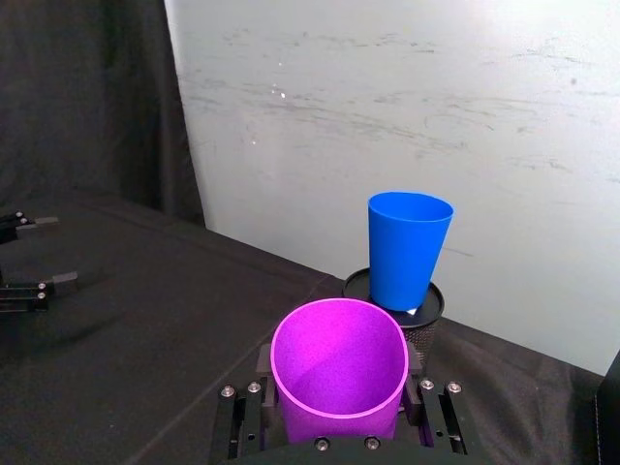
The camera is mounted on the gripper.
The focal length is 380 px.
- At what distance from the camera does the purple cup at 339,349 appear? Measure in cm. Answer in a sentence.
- The estimated depth of the purple cup at 339,349 from the camera is 17 centimeters.
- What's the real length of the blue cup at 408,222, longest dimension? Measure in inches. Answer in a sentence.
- Along its longest axis, the blue cup at 408,222 measures 4 inches.
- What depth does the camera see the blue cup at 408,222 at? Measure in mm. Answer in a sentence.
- In this image, the depth of the blue cup at 408,222 is roughly 262 millimeters.
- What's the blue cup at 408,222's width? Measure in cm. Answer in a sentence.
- The physical width of the blue cup at 408,222 comes out to 5 centimeters.
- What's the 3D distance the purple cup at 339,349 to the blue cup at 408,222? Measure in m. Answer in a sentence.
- The estimated distance from the blue cup at 408,222 to the purple cup at 339,349 is 0.12 meters.
